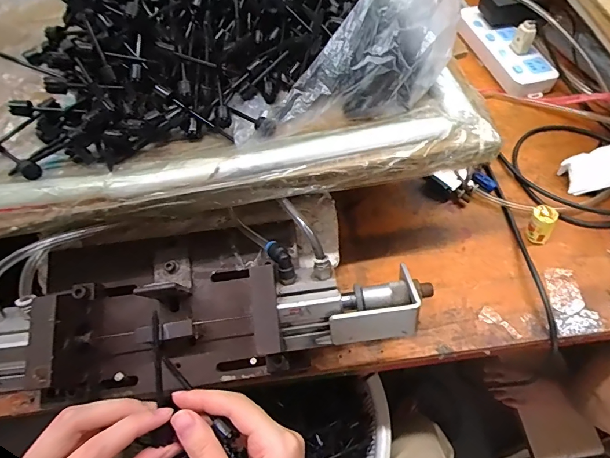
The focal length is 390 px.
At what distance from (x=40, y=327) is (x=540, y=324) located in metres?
0.46

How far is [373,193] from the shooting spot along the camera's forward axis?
0.49 metres

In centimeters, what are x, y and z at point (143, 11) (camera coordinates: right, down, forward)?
(-15.2, -20.6, 38.1)

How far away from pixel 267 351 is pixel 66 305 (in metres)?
0.18

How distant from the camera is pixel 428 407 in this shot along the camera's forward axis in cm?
97.7

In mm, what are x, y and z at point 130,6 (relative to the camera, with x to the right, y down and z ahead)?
(-157, -202, 366)

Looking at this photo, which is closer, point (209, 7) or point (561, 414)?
point (209, 7)

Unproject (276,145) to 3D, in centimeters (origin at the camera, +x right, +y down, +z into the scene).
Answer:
(-2.4, -7.3, 34.8)

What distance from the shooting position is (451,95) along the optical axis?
0.37m

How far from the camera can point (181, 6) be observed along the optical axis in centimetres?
39.1

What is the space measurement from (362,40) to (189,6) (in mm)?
195

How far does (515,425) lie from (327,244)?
81.1cm

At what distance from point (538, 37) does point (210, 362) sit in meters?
0.64

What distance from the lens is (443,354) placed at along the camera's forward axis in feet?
1.27

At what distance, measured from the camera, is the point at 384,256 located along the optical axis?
445 mm

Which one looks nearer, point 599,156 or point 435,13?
point 435,13

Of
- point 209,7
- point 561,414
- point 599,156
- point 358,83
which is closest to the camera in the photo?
point 358,83

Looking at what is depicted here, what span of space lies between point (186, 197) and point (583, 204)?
1.504 ft

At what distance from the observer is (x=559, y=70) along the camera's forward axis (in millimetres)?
552

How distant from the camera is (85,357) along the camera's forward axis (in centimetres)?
36.3

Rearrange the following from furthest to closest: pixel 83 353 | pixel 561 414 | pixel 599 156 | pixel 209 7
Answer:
pixel 561 414, pixel 599 156, pixel 209 7, pixel 83 353

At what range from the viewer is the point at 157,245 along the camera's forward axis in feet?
1.37

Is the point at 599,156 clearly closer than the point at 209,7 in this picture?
No
